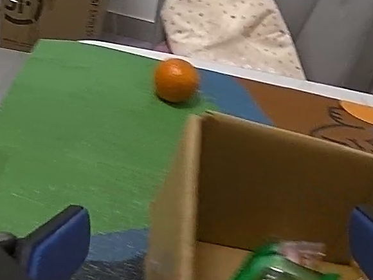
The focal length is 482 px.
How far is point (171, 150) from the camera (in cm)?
39.4
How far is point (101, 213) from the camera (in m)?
0.317
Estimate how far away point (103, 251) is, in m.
0.290
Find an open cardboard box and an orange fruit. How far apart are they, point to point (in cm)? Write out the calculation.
Open cardboard box: pixel (258, 178), depth ≈ 28.4 cm
Orange fruit: pixel (176, 81), depth ≈ 44.3 cm
Gap across the image ≈ 9.0 cm
Depth gap = 44.3 - 28.4 = 15.9 cm
Straight-line distance = √(gap across the image² + depth gap²) = √(9.0² + 15.9²) = 18.3 cm
